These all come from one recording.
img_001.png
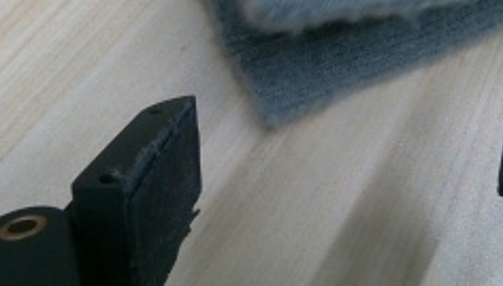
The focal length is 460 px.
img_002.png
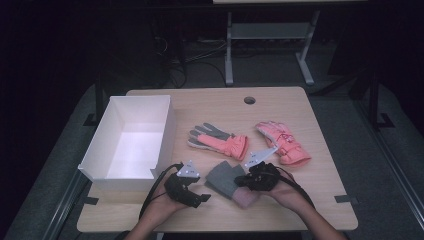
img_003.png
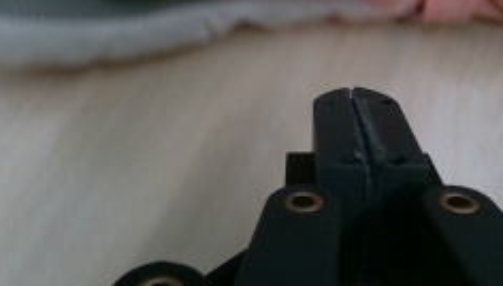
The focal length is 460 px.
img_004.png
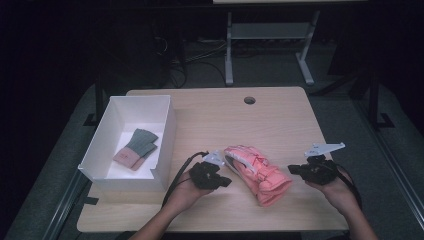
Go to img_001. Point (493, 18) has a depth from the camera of 13.6 cm.
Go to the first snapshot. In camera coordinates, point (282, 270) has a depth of 11.6 cm.
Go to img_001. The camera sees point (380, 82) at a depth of 13.1 cm.
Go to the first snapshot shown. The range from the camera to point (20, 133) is 12.8 cm.
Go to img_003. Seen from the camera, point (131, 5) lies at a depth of 13.9 cm.
